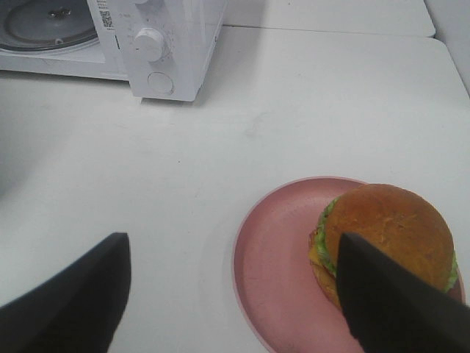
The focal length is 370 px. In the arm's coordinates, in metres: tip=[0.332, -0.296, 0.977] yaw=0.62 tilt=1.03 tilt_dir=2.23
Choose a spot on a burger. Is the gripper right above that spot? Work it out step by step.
Burger: at (389, 235)
Where the gripper would land: below the image
Error right in the image ~ 0.113 m
Error up in the image ~ 0.079 m
Image right, in the arm's axes = (cos(yaw), sin(yaw)) = (cos(0.62), sin(0.62)) = (0.814, 0.581)
Image up, in the arm's axes = (-sin(yaw), cos(yaw)) = (-0.581, 0.814)
Move = error right * image right + error up * image up = 0.113 * (0.814, 0.581) + 0.079 * (-0.581, 0.814) = (0.046, 0.130) m
Goal = tip + move = (0.332, -0.296) + (0.046, 0.130) = (0.378, -0.166) m
Length of the move = sqrt(0.046**2 + 0.130**2) = 0.138 m
Lined up (within 0.02 m)? 0.138 >= 0.02, so no
